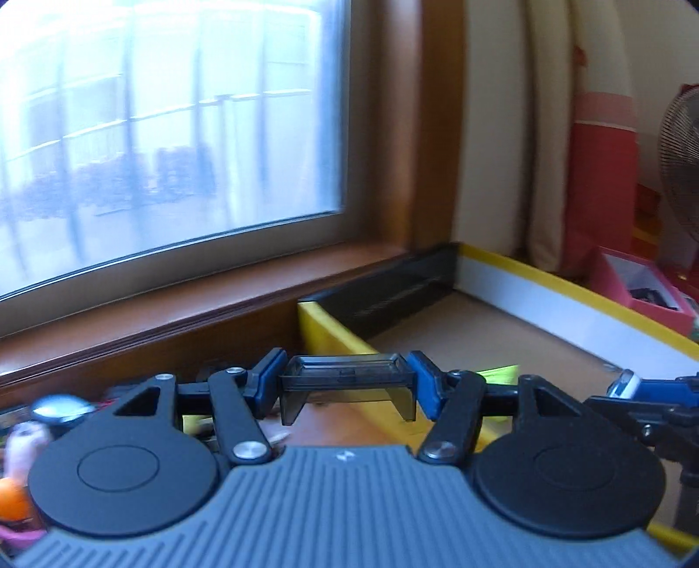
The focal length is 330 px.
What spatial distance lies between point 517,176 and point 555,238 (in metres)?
0.170

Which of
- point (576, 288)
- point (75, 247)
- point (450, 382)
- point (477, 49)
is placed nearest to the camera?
point (450, 382)

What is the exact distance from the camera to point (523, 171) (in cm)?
66.1

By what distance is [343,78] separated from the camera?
16.30 inches

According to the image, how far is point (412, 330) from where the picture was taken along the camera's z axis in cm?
46.3

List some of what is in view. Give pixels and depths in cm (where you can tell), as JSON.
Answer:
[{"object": "smoky transparent plastic holder", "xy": [345, 376]}, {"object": "red bag", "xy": [603, 184], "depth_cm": 52.8}, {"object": "orange ball", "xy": [13, 503]}, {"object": "pink box", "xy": [642, 284]}, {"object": "large shallow cardboard box", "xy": [481, 323], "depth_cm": 47.5}, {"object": "fan", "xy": [682, 175]}]

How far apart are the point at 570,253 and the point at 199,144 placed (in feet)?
2.512

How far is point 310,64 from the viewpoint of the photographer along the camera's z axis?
1.306 feet

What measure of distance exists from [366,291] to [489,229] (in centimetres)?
39.3

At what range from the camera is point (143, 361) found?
0.280 m

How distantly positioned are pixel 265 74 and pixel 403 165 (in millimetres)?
235

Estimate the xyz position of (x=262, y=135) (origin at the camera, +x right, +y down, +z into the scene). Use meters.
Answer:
(-0.117, -0.197, 0.406)

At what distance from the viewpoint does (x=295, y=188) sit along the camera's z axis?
0.462 meters

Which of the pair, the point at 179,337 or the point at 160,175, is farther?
the point at 160,175

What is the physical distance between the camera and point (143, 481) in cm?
4.4

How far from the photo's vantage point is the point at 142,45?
26.0 centimetres

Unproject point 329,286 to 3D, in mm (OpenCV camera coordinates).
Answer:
(-21, 9, 389)

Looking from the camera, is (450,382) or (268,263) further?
(268,263)
